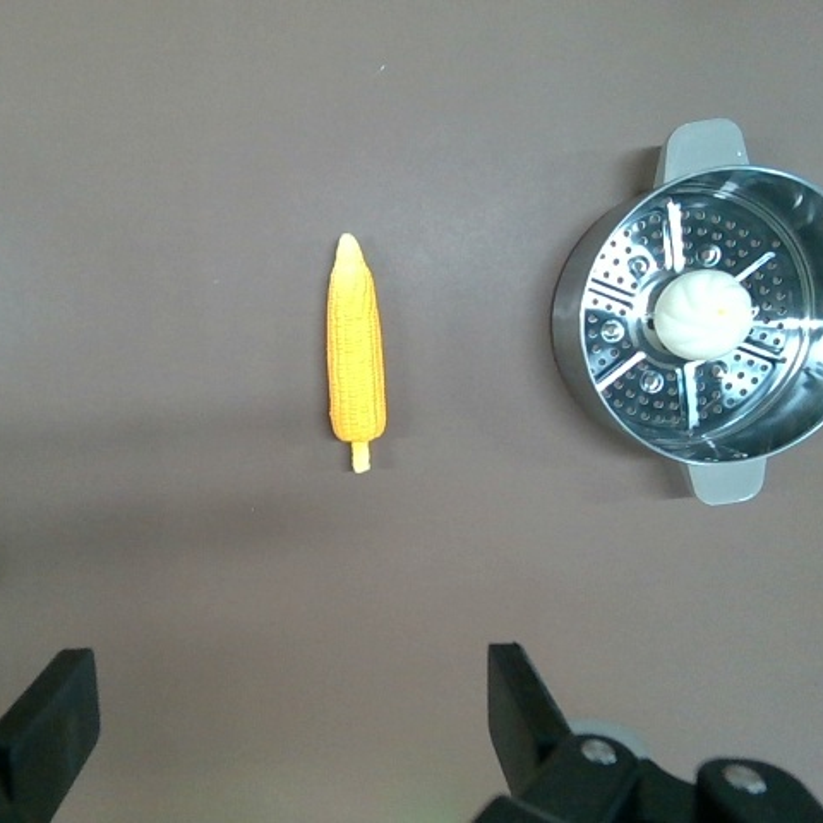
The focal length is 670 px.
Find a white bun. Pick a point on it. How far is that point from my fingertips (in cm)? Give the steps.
Where the fingertips would meet: pixel (294, 655), depth ≈ 16.4 cm
White bun: pixel (695, 312), depth ≈ 55.4 cm
Forward = object depth − fingertip depth = 55.4 − 16.4 = 39.0 cm
Right of the fingertips ≈ 31.1 cm
Down from the fingertips ≈ -14.5 cm
Total distance = √(forward² + right² + down²) = √(39.0² + 31.1² + (-14.5)²) = 51.9 cm
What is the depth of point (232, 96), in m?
0.574
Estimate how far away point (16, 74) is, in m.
0.575
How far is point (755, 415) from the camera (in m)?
0.595
